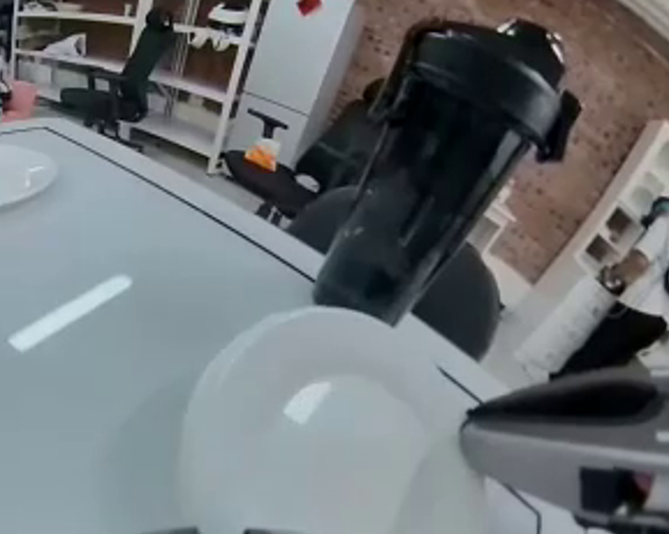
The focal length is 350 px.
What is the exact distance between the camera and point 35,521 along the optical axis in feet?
0.22

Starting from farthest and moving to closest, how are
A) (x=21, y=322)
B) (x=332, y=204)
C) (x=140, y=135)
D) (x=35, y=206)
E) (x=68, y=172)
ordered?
(x=140, y=135) > (x=332, y=204) > (x=68, y=172) > (x=35, y=206) > (x=21, y=322)

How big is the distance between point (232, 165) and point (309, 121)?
103.3 centimetres

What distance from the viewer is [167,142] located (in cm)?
297.0

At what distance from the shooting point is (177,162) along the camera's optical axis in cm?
263.6

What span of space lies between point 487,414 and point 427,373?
0.04 m

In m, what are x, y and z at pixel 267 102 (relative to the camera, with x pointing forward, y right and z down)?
(2.416, -0.408, -1.155)

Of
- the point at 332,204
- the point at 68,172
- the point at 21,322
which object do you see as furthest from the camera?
the point at 332,204

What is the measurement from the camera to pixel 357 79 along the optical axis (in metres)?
2.78

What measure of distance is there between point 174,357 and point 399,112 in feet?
0.59

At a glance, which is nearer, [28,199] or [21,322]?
[21,322]

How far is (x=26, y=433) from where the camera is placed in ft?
0.30

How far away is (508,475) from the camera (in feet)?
0.45

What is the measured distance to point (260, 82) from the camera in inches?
93.50

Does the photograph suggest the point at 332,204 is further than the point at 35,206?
Yes

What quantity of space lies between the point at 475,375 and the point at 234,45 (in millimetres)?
2695

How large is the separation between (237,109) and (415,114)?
2.72 meters

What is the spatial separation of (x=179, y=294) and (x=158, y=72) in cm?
341.1

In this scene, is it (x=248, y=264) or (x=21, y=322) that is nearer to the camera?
(x=21, y=322)

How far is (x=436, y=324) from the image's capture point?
2.099 ft

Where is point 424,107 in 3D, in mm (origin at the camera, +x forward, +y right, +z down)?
(188, 48, -82)

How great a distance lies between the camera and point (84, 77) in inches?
123.78

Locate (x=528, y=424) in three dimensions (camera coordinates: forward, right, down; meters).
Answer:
(0.141, 0.087, 0.061)
